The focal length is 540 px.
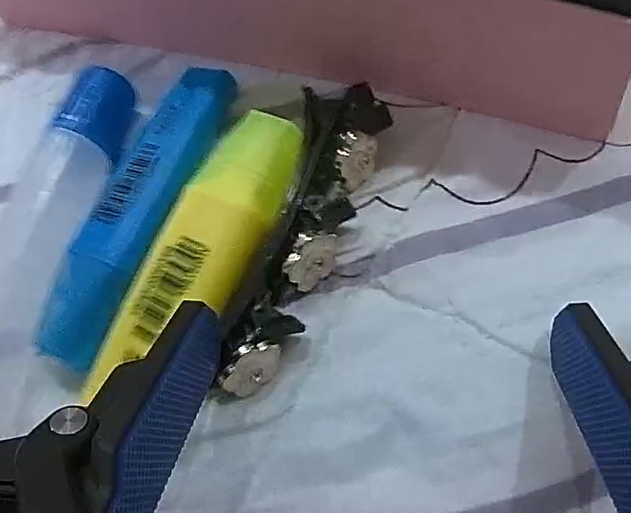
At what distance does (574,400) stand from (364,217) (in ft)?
0.24

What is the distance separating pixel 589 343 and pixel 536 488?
3.8 centimetres

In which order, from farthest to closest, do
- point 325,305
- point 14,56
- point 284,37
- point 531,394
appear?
1. point 14,56
2. point 284,37
3. point 325,305
4. point 531,394

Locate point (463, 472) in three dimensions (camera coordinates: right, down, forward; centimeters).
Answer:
(3.1, 4.9, 11.1)

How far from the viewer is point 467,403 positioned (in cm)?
11.7

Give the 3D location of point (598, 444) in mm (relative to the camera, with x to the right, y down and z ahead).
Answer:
(48, 35, 82)

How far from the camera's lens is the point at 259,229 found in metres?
0.14

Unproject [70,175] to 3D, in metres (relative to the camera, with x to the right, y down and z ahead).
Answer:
(-0.075, -0.022, 0.153)

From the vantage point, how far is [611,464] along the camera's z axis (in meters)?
0.08

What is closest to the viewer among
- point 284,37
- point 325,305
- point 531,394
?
point 531,394

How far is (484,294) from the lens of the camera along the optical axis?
12.7 cm

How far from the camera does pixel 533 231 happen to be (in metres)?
0.13

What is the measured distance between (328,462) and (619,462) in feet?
0.21

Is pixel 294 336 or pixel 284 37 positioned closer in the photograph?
pixel 294 336

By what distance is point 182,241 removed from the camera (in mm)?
138

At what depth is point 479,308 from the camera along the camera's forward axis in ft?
0.41

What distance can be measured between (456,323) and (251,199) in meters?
0.06

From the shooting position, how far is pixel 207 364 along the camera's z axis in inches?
4.39

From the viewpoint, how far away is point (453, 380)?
120mm

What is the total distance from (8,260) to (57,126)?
4.5 cm

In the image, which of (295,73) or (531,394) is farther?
(295,73)

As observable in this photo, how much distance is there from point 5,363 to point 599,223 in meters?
0.17

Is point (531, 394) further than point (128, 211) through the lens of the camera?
No
